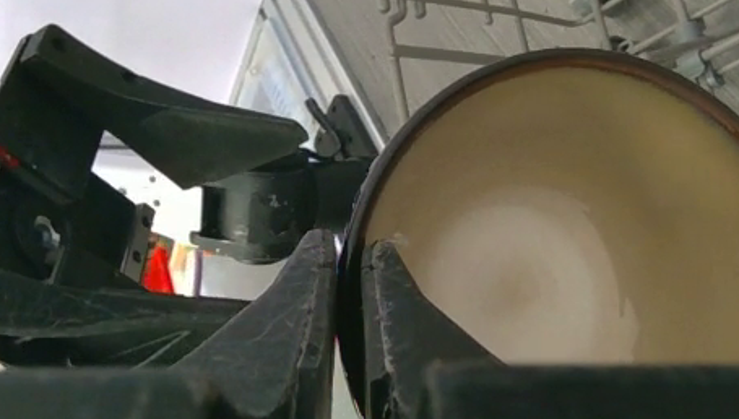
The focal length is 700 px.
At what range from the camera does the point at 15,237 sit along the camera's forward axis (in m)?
0.274

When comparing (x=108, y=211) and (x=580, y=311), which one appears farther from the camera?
(x=108, y=211)

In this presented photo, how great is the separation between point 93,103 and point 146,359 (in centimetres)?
11.9

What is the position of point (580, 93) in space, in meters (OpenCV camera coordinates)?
(0.052, -0.029, 0.172)

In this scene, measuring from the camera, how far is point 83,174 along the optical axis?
30.2 cm

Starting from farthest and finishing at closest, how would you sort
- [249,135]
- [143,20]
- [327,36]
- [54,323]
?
[143,20], [327,36], [249,135], [54,323]

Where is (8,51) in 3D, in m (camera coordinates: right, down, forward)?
(-0.377, -0.166, 0.718)

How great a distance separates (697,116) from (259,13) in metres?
0.697

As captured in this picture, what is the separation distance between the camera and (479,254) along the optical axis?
0.586 feet

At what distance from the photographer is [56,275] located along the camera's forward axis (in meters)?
0.273

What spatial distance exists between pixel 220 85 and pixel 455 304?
2.433ft

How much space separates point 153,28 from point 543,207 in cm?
67.7

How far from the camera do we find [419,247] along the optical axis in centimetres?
17.1

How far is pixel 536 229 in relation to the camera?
18.2 centimetres

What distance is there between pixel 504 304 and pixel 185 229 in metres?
0.389

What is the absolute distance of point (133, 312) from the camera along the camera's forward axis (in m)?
0.247

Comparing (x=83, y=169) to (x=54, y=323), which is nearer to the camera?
(x=54, y=323)

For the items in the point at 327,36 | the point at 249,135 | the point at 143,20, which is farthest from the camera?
the point at 143,20

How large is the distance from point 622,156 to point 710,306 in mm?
42

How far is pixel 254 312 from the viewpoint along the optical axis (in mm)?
99

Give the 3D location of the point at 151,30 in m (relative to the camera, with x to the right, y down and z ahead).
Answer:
(-0.241, -0.199, 0.765)

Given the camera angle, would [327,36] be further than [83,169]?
Yes

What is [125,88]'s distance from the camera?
30.3 centimetres
